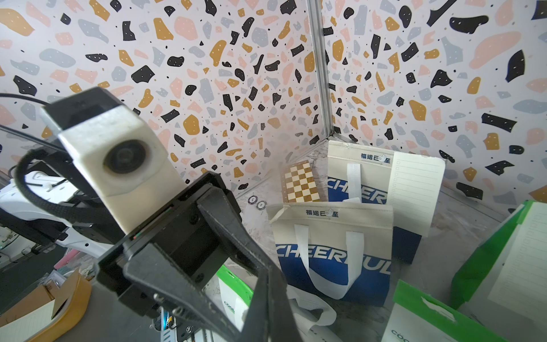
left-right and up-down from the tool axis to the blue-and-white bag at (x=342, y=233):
right: 117 millimetres, down: 138 millimetres
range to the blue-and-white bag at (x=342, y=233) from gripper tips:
251 millimetres
